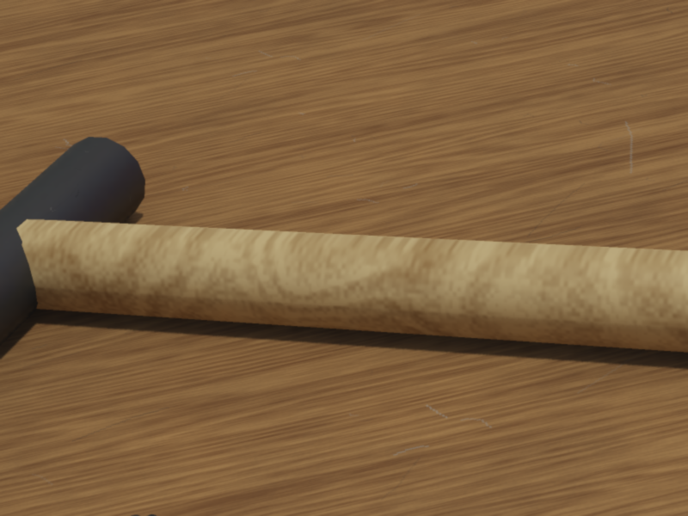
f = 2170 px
Which object lies further away from the lens, the spot at (682, 196) or the spot at (586, 300)? the spot at (682, 196)
In this image, which is closer: the spot at (280, 220) or the spot at (663, 297)? the spot at (663, 297)
For this photo, is the spot at (96, 167) or the spot at (441, 320) closer to the camera? the spot at (441, 320)
Can you estimate how far the spot at (267, 390) is from the spot at (663, 297)? 102 millimetres
